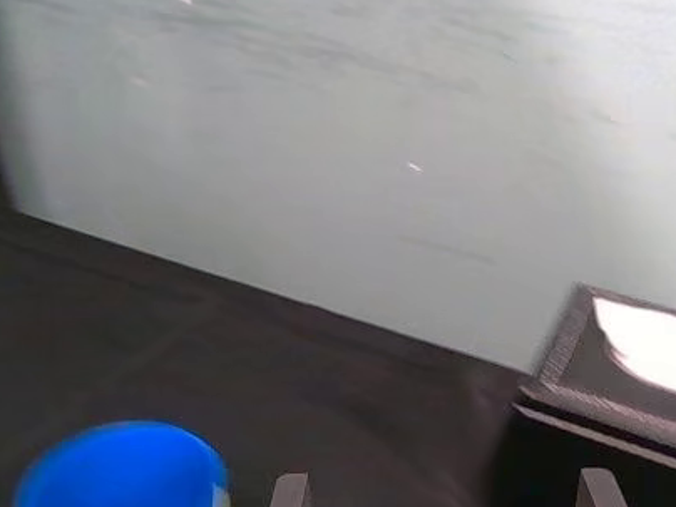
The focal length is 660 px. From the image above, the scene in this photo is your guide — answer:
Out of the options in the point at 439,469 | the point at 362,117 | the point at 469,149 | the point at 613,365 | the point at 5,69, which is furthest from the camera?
the point at 5,69

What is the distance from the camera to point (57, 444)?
389 mm

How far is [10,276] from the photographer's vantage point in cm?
56.0

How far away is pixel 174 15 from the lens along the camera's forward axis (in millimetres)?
830

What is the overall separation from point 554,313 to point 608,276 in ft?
0.246

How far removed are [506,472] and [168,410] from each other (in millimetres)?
215

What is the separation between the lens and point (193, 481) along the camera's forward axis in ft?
0.813

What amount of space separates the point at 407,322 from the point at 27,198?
2.220 ft

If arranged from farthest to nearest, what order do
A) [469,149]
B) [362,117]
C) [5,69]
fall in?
[5,69] → [362,117] → [469,149]

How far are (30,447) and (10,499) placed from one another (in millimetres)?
39

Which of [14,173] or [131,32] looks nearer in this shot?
[131,32]

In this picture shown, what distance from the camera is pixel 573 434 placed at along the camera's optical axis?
0.940ft

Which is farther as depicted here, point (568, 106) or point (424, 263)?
point (424, 263)

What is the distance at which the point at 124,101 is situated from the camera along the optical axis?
3.032ft

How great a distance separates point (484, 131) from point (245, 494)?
1.507ft

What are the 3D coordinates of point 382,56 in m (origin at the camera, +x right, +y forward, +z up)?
(0.048, 0.708, 0.208)

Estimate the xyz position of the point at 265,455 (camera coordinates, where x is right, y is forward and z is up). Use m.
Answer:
(-0.042, 0.383, -0.118)

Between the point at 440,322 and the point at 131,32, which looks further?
the point at 131,32

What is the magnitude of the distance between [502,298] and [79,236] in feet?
1.450

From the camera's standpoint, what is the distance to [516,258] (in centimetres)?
71.0

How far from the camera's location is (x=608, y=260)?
0.657 metres

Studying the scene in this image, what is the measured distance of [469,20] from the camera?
64.9 centimetres

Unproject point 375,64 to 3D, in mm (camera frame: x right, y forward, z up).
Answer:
(42, 717, 202)
